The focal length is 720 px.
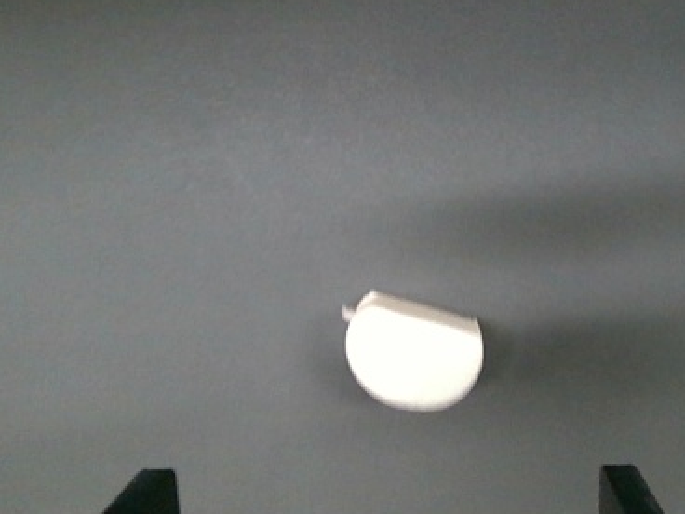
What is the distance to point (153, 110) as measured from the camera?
353 mm

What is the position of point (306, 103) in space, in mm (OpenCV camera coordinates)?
(-16, -72, 343)

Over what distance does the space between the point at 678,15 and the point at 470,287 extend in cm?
16.0

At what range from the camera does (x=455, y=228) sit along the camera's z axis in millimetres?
343

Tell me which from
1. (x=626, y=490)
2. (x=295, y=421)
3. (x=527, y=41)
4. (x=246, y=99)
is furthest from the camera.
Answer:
(x=295, y=421)

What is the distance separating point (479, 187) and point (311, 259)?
0.088 m

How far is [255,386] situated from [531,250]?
15.2cm

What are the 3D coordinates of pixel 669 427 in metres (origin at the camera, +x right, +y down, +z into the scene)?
(0.163, 0.085, 0.344)

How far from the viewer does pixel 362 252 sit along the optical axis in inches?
13.82

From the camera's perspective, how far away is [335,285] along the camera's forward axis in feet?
1.166

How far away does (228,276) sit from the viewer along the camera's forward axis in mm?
361

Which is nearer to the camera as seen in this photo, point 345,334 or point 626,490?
point 626,490

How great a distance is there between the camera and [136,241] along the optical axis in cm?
36.4

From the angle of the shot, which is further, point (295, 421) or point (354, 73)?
point (295, 421)

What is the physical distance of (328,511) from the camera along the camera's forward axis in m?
0.375

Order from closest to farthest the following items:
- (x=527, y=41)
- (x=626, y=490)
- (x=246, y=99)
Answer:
(x=626, y=490), (x=527, y=41), (x=246, y=99)

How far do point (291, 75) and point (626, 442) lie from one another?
0.243m

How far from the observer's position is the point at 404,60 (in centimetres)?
33.3

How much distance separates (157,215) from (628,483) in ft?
0.907

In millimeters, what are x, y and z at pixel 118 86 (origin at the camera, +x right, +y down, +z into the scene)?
(-104, -80, 353)

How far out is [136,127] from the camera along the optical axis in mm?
355

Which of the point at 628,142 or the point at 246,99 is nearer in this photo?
the point at 628,142

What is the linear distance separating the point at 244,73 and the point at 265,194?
57 millimetres
